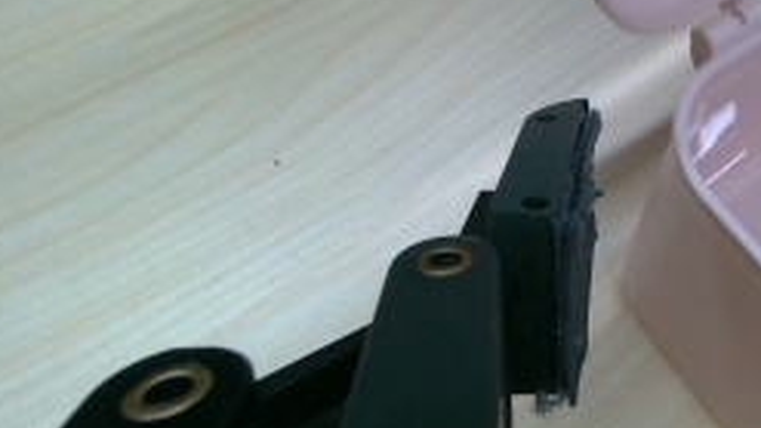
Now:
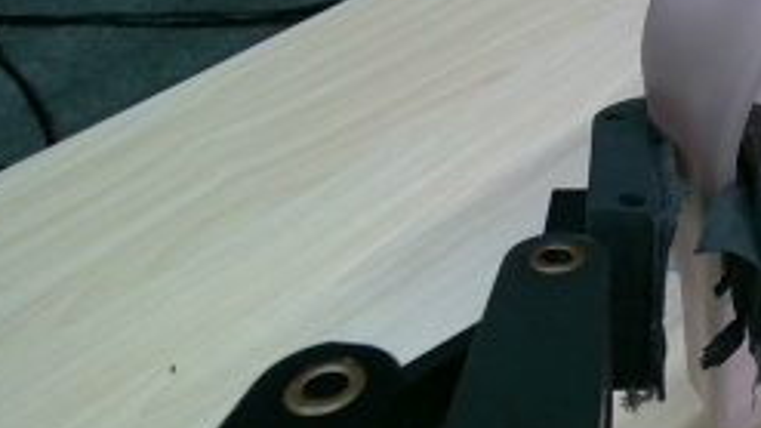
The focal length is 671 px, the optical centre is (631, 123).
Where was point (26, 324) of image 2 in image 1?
out of view
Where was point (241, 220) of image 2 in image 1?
out of view
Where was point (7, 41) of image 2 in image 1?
out of view
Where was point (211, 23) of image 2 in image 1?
out of view
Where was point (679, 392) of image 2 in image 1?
hidden
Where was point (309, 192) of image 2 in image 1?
out of view
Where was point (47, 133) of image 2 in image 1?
out of view
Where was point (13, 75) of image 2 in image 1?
out of view
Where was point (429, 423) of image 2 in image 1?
on the gripper
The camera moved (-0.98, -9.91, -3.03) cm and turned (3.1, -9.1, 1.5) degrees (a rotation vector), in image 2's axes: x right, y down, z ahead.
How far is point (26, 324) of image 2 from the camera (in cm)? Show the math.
In image 1: out of view, so can't triangulate
Estimated depth ≈ 32.9 cm
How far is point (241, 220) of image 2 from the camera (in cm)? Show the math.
In image 1: out of view, so can't triangulate
Estimated depth ≈ 35.9 cm
